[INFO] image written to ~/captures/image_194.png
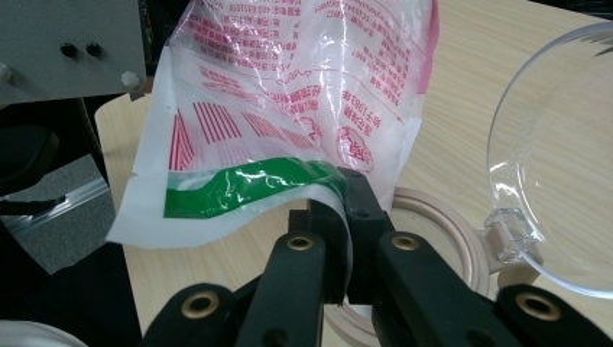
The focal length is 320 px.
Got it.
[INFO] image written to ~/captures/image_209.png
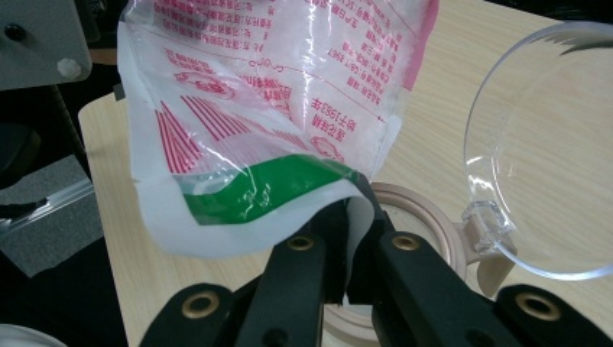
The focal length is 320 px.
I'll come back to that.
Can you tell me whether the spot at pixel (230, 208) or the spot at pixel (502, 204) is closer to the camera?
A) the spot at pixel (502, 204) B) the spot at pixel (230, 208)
B
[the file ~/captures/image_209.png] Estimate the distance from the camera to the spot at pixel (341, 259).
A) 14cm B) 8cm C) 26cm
B
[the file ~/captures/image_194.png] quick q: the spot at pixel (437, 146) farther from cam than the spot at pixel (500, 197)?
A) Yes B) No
A
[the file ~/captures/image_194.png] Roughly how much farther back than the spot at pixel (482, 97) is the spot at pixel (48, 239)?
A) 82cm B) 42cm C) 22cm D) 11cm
A
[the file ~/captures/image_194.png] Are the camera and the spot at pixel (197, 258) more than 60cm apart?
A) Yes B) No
B
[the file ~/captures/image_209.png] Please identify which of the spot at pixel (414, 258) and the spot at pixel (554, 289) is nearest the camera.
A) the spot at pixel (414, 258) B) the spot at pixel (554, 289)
A
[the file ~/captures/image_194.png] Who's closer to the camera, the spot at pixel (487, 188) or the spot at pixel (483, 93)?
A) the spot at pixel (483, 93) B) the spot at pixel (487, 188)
B
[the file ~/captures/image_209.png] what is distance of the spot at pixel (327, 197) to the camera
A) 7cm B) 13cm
A
